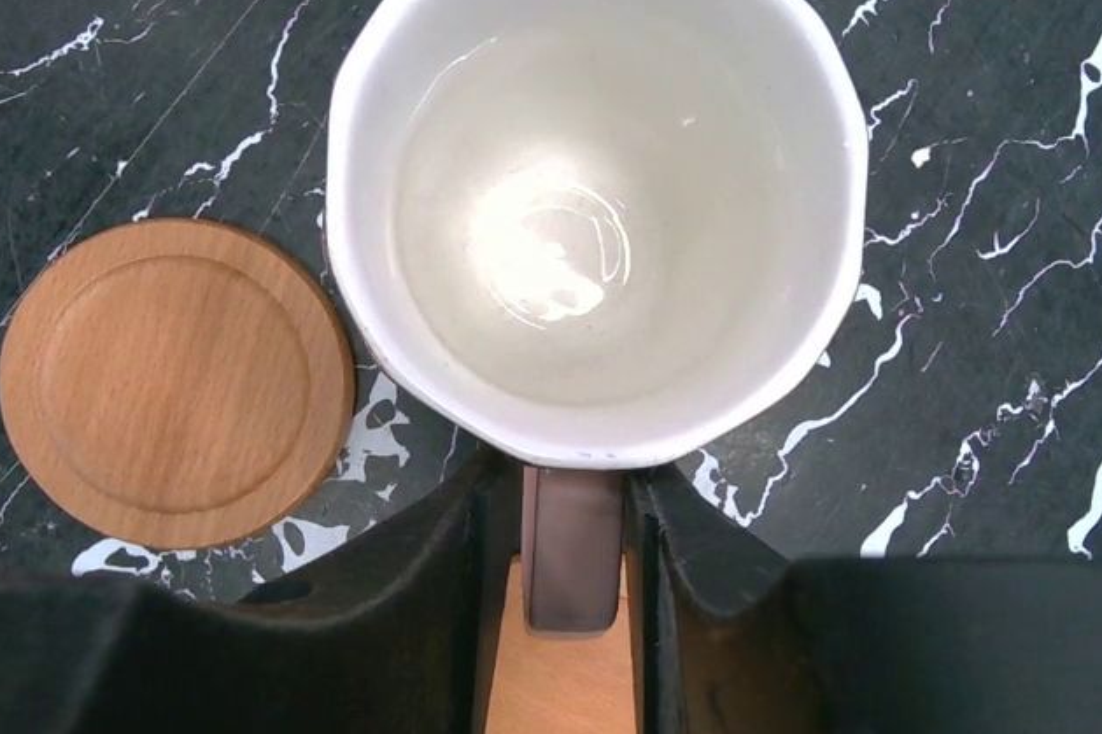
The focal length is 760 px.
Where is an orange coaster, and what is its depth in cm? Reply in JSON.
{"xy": [177, 368], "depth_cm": 20.4}
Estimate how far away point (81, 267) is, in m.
0.198
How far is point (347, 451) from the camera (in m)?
0.217
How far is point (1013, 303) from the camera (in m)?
0.243
